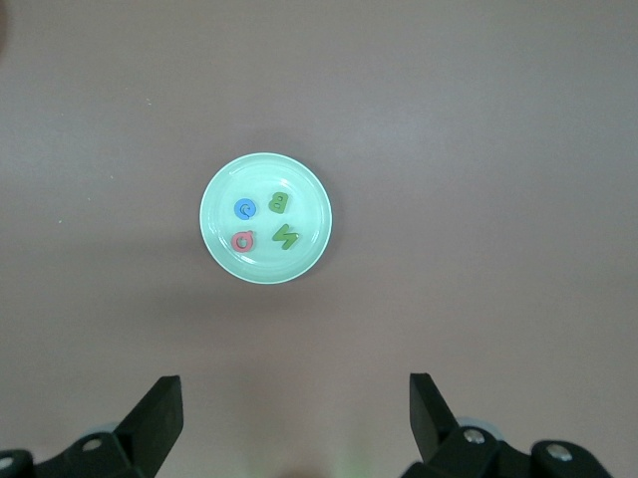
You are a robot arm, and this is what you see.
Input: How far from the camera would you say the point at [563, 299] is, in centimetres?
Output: 61.8 centimetres.
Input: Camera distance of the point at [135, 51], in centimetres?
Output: 56.5 centimetres.
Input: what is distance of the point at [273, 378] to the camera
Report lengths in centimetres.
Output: 64.4 centimetres.
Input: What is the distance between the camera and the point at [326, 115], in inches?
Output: 22.7 inches.
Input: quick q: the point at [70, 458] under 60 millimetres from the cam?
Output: No.
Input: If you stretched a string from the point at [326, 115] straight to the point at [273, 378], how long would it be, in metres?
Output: 0.434 metres.
